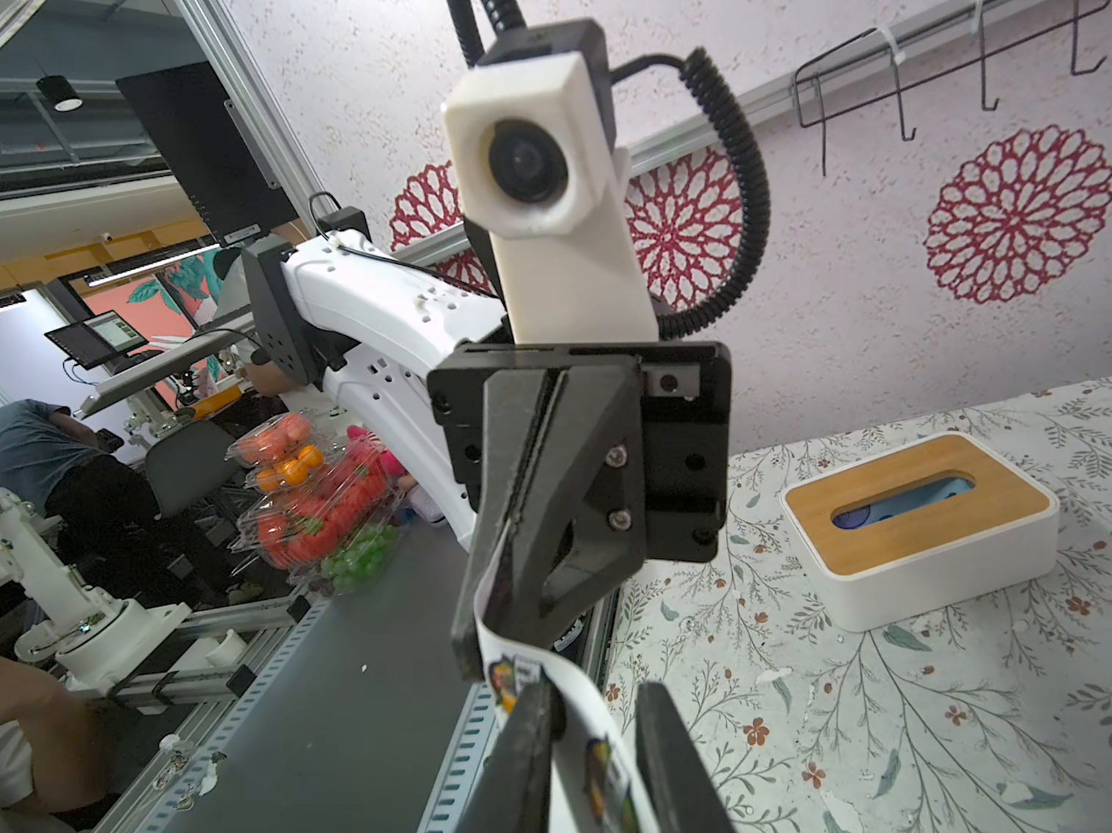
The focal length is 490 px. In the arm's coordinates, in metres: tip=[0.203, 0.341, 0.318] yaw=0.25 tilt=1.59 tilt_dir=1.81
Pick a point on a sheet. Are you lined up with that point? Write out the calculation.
Sheet: pixel (608, 772)
Spot straight below the gripper: (597, 713)
Error right in the image ≈ 0.004 m
Error up in the image ≈ -0.016 m
Image right, in the arm's axes = (cos(yaw), sin(yaw)) = (cos(0.25), sin(0.25)) = (0.969, 0.247)
Image up, in the arm's axes = (-sin(yaw), cos(yaw)) = (-0.247, 0.969)
Move = error right × image right + error up × image up = 0.004 × (0.969, 0.247) + (-0.016) × (-0.247, 0.969) = (0.008, -0.015) m
New position = tip + move = (0.203, 0.341) + (0.008, -0.015) = (0.211, 0.326) m
Length of the move = √(0.008² + (-0.015)²) = 0.017 m
Lined up (within 0.02 m)? 0.017 < 0.02, so yes
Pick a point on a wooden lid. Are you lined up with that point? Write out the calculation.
Wooden lid: pixel (918, 519)
Spot straight below the gripper: (597, 713)
Error right in the image ≈ 0.198 m
Error up in the image ≈ 0.275 m
Image right, in the arm's axes = (cos(yaw), sin(yaw)) = (cos(0.25), sin(0.25)) = (0.969, 0.247)
Image up, in the arm's axes = (-sin(yaw), cos(yaw)) = (-0.247, 0.969)
Move = error right × image right + error up × image up = 0.198 × (0.969, 0.247) + 0.275 × (-0.247, 0.969) = (0.124, 0.315) m
New position = tip + move = (0.203, 0.341) + (0.124, 0.315) = (0.327, 0.656) m
Length of the move = √(0.124² + 0.315²) = 0.339 m
Lined up (within 0.02 m)? 0.339 ≥ 0.02, so no
